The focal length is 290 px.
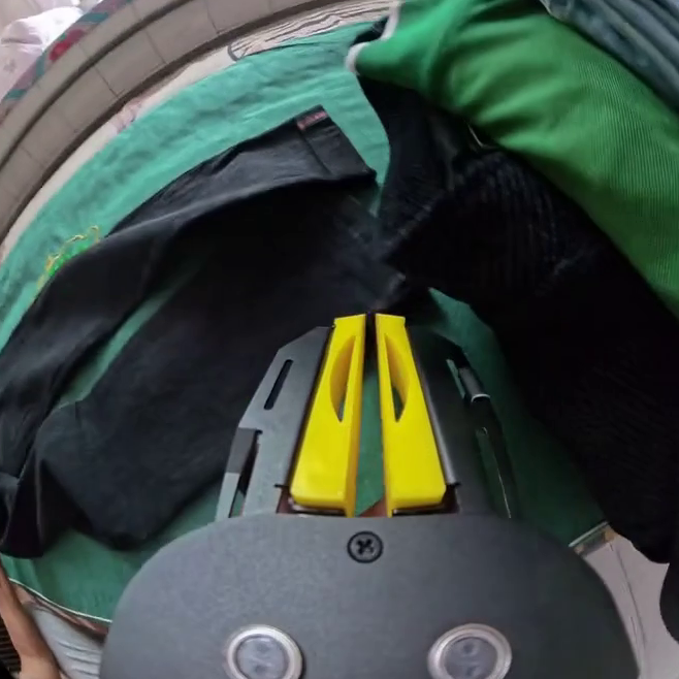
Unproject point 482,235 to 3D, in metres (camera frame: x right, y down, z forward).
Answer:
(0.066, -0.048, 0.119)

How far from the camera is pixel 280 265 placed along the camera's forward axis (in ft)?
1.008

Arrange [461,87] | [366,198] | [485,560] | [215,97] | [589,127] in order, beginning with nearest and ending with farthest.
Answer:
[485,560], [589,127], [461,87], [366,198], [215,97]

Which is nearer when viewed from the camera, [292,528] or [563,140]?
[292,528]

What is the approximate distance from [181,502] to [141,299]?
25.3cm

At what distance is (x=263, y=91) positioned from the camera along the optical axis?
1.387 feet

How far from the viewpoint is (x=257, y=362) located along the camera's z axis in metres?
0.283

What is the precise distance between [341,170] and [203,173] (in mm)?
225

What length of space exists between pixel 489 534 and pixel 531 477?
221 mm

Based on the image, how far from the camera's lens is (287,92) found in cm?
41.0

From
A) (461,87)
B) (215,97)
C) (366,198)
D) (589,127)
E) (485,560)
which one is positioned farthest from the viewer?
(215,97)

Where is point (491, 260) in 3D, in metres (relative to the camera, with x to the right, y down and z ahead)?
(0.072, -0.038, 0.122)

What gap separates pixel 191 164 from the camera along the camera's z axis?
39.5 centimetres

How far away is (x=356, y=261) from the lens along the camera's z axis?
29.1cm

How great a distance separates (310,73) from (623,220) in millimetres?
595

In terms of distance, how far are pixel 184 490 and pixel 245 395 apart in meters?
0.131

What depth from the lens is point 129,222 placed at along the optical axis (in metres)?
0.386

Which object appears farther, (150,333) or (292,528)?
(150,333)

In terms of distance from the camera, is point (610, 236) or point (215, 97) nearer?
point (610, 236)

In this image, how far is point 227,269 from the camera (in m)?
0.317

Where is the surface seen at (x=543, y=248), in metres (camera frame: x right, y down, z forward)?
(0.091, -0.041, 0.106)

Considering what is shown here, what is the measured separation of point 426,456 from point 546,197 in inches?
4.94

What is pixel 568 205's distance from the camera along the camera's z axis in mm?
98
